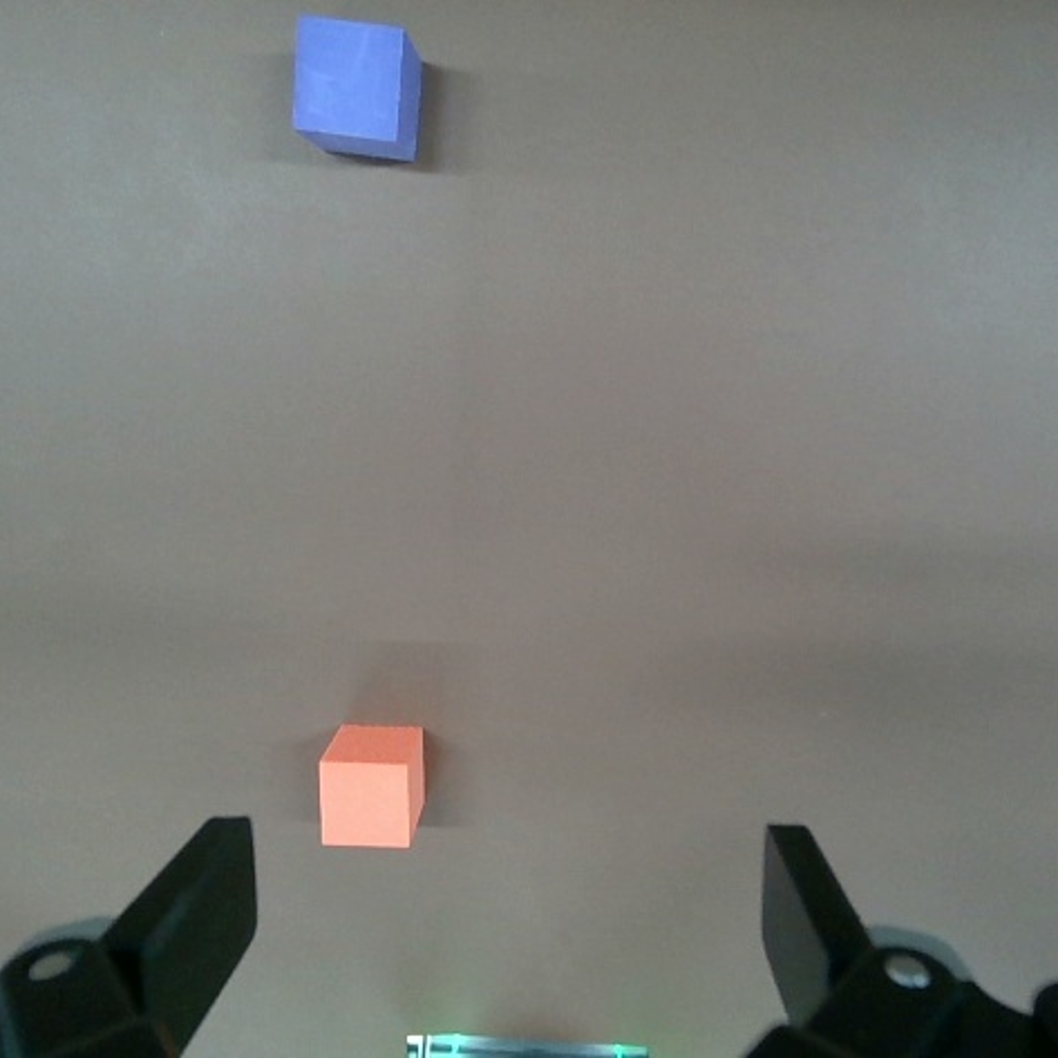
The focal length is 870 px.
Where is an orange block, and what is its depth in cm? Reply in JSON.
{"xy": [372, 786], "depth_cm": 58.3}
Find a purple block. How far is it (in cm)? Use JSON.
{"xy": [356, 86], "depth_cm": 48.4}
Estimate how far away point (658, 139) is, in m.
0.549
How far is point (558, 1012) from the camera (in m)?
0.692
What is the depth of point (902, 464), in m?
0.595
